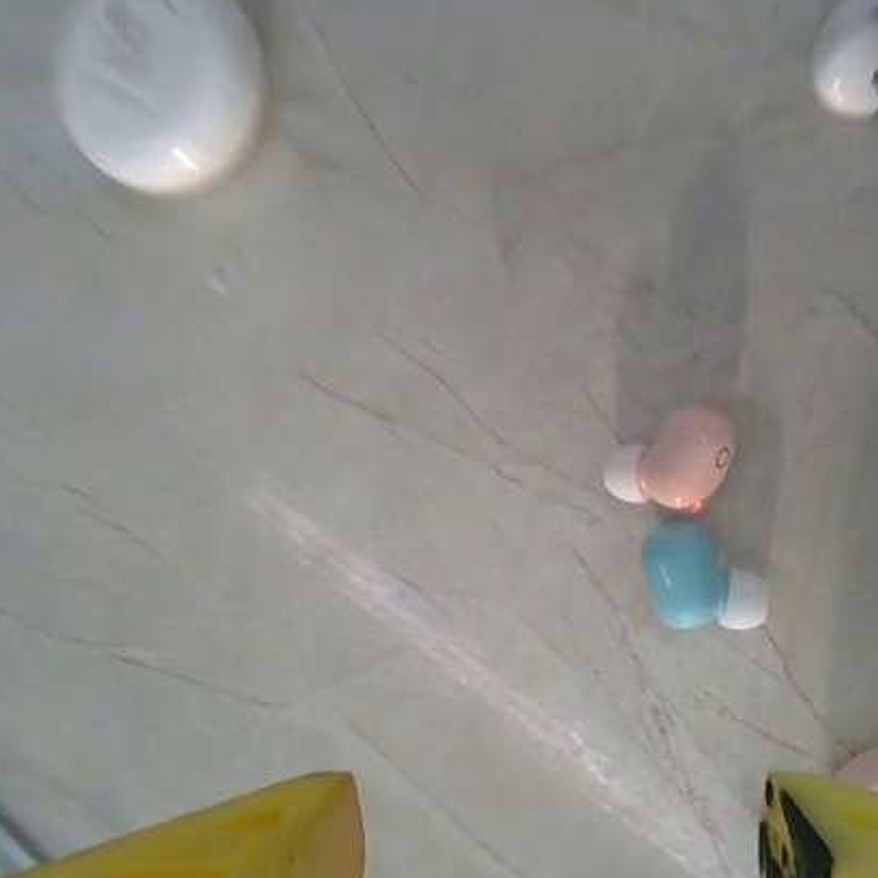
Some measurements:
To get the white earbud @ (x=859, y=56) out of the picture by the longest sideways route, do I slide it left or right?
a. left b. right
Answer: a
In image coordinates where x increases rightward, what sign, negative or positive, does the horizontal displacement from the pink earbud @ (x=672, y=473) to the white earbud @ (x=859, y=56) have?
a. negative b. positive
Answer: b
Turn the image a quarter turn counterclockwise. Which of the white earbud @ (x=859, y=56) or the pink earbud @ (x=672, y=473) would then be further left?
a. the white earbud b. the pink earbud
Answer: a
